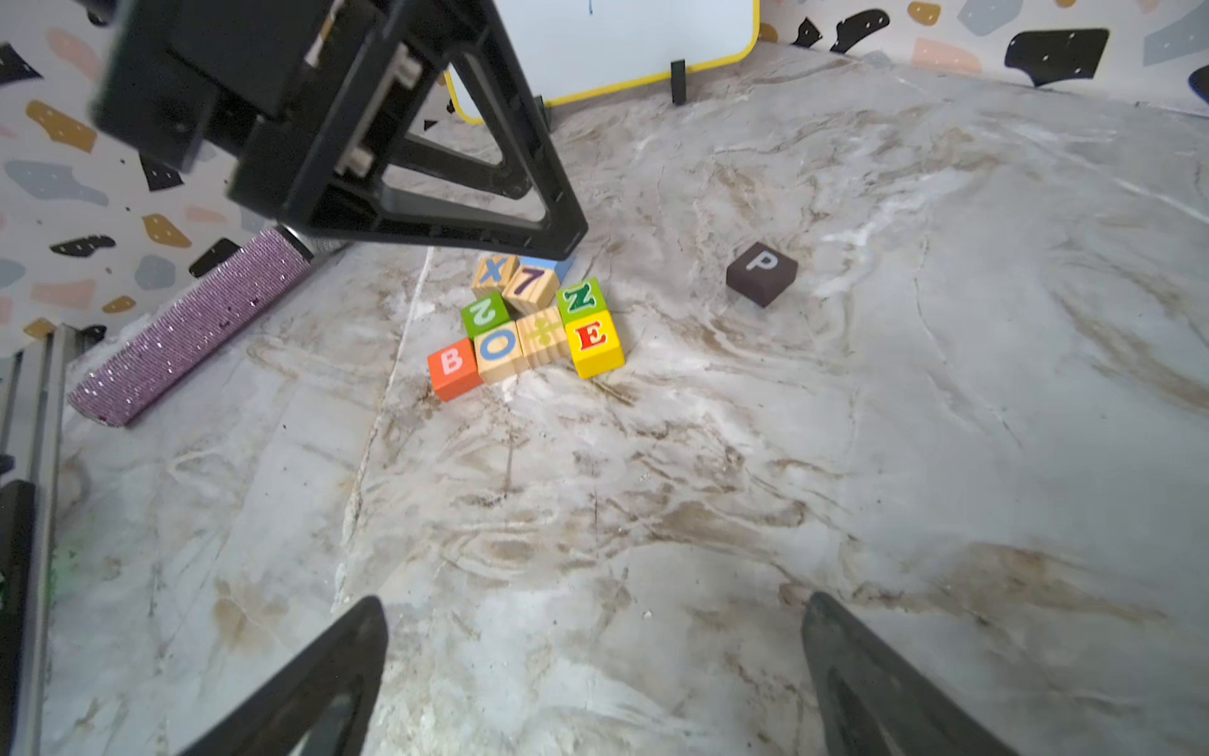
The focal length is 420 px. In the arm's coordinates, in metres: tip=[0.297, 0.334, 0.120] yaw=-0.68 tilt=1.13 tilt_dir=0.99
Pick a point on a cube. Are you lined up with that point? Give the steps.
Cube: at (594, 339)
Where the gripper would land if lowered vertically: (647, 666)
Gap right in the picture ≈ -0.018 m
Gap up in the picture ≈ 0.148 m
Picture right, in the arm's axes = (cos(yaw), sin(yaw)) = (cos(-0.68), sin(-0.68)) = (0.778, -0.629)
Picture up, in the arm's axes = (-sin(yaw), cos(yaw)) = (0.629, 0.778)
Move = gap right · picture right + gap up · picture up = -0.018 · (0.778, -0.629) + 0.148 · (0.629, 0.778) = (0.079, 0.126) m
Target = tip + move = (0.297, 0.334) + (0.079, 0.126) = (0.376, 0.460) m
Distance to move = √(0.079² + 0.126²) = 0.149 m
Lined up (within 0.02 m)? 0.149 ≥ 0.02, so no
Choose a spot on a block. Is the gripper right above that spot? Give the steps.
Block: at (762, 274)
Where the gripper would land if lowered vertically: (647, 666)
Gap right in the picture ≈ 0.082 m
Gap up in the picture ≈ 0.181 m
Picture right, in the arm's axes = (cos(yaw), sin(yaw)) = (cos(-0.68), sin(-0.68)) = (0.778, -0.629)
Picture up, in the arm's axes = (-sin(yaw), cos(yaw)) = (0.629, 0.778)
Move = gap right · picture right + gap up · picture up = 0.082 · (0.778, -0.629) + 0.181 · (0.629, 0.778) = (0.178, 0.089) m
Target = tip + move = (0.297, 0.334) + (0.178, 0.089) = (0.475, 0.423) m
Distance to move = √(0.178² + 0.089²) = 0.199 m
Lined up (within 0.02 m)? 0.199 ≥ 0.02, so no
